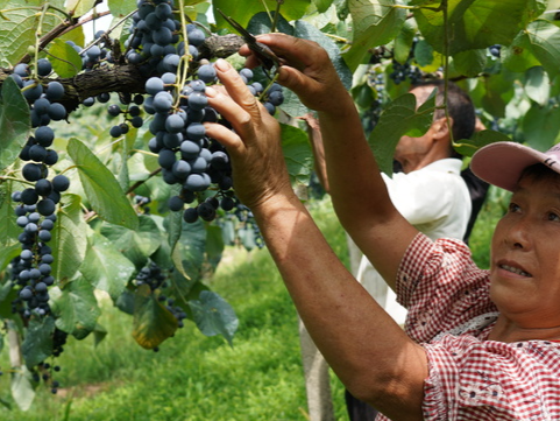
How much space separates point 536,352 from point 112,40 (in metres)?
0.83

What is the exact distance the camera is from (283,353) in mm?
5408

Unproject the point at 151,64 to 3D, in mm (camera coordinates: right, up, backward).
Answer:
(-177, 200, -936)

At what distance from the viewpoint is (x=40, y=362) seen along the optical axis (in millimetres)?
2210

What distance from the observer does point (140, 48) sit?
0.96 m

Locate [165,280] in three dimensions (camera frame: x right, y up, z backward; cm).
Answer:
(-38, -23, -225)

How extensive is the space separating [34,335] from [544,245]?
1.58 meters

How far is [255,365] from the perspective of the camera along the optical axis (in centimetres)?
524

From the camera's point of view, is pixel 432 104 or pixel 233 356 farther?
pixel 233 356

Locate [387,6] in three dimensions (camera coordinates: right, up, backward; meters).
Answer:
(0.19, 0.36, -1.27)

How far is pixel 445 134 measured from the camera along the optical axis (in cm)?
289

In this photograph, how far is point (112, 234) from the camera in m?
1.96

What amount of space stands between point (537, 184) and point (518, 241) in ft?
0.41

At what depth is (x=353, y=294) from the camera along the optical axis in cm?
105

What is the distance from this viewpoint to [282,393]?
4.48 metres

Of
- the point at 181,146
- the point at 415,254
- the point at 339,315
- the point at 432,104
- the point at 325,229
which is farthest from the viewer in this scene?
the point at 325,229

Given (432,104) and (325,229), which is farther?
(325,229)

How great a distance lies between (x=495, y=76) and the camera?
268 centimetres

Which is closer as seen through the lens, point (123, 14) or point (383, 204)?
point (123, 14)

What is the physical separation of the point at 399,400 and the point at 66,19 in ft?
2.48

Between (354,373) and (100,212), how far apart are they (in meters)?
0.50

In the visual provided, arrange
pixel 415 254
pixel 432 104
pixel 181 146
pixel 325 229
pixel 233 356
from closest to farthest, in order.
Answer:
pixel 181 146
pixel 432 104
pixel 415 254
pixel 233 356
pixel 325 229

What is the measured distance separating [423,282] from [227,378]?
3830mm
